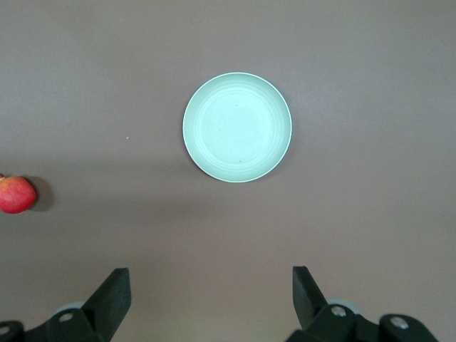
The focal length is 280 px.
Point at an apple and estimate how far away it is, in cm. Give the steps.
Position in the image: (18, 195)
Edge pixels: (18, 177), (18, 212)
Apparent span = 212 - 177 = 35 px
True span ≈ 7.5 cm
Depth = focal length * true span / apparent span = 280 * 7.5 / 35 = 60.0 cm
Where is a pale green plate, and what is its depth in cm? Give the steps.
Position in the image: (236, 117)
Edge pixels: (237, 73), (237, 182)
Apparent span = 182 - 73 = 109 px
True span ≈ 22.6 cm
Depth = focal length * true span / apparent span = 280 * 22.6 / 109 = 58.1 cm
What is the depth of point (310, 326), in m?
0.10
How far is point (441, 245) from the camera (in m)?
0.63
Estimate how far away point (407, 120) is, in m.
0.59
